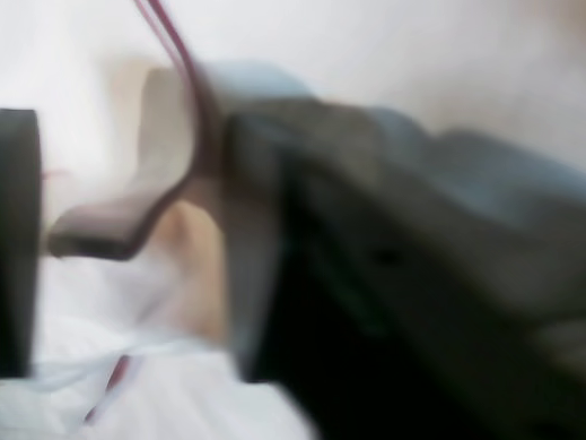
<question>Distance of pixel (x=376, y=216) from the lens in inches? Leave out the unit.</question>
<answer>3.4</answer>
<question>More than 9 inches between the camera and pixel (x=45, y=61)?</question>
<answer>no</answer>
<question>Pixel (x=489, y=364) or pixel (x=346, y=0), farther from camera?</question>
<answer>pixel (x=346, y=0)</answer>
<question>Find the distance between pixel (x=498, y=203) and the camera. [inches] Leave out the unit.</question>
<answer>3.3</answer>
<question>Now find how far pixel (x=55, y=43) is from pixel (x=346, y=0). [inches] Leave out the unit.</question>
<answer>3.3</answer>
